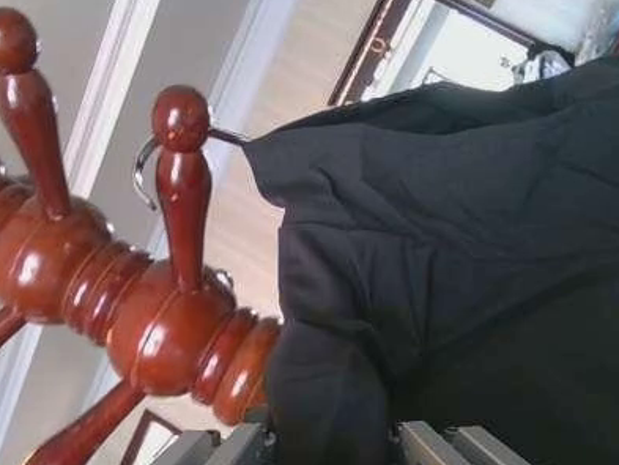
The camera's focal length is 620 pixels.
(1) What is the distance between the camera and the stand at (x=79, y=268) in centimetres? A rough figure will do.
Solution: 38
(2) What's the distance from my viewpoint to the surface at (x=49, y=213) in centimetres? A rough figure will do.
Solution: 38
(3) how far away is the surface at (x=131, y=22) from the stand at (x=79, y=268)
[centimetres] A rough figure will do.
Solution: 240
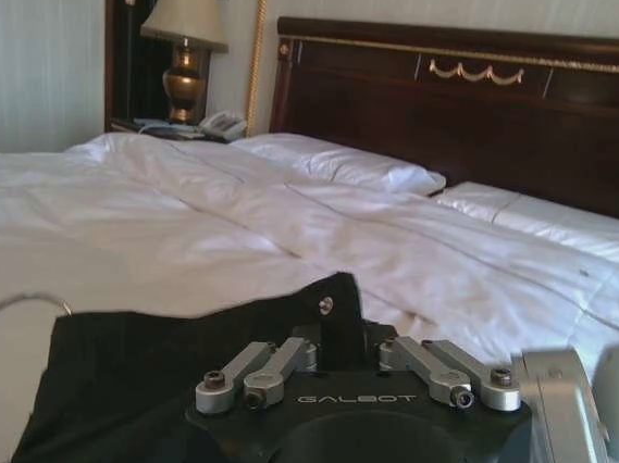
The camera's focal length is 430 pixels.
(4) What is the distance between the camera and the thin metal hook at (x=25, y=297) in centimetres? A rough figure will do.
Solution: 53
(5) What's the distance from my viewpoint to the surface at (x=603, y=323) in centimetres? A rough figure will do.
Solution: 63
(6) how far away is the thin metal hook at (x=25, y=297) from the surface at (x=603, y=323)
[centimetres] A rough figure will do.
Solution: 80
